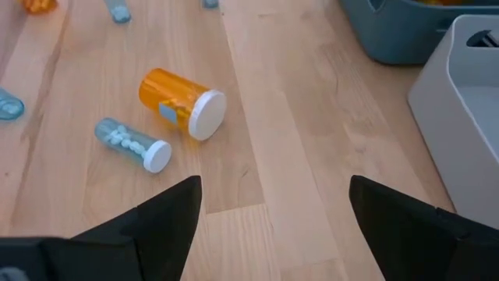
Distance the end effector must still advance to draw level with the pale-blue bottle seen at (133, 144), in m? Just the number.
0.094

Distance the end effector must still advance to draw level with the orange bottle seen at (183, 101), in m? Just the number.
0.106

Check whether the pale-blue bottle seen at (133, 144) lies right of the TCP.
no

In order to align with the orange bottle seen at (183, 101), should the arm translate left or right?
left

